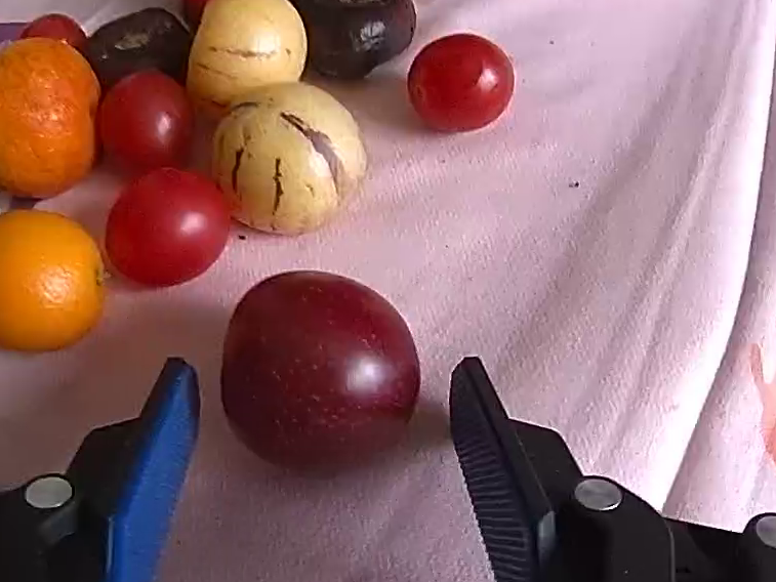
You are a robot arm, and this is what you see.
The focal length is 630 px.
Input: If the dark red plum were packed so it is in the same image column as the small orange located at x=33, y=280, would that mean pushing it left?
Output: yes
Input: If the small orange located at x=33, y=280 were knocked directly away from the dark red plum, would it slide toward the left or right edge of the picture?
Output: left
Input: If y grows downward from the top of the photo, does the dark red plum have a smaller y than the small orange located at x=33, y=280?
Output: no
